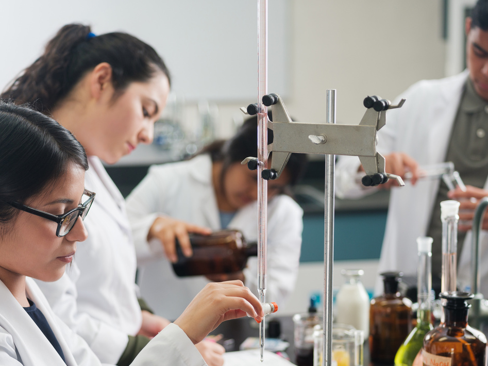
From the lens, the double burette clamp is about 157 cm away.
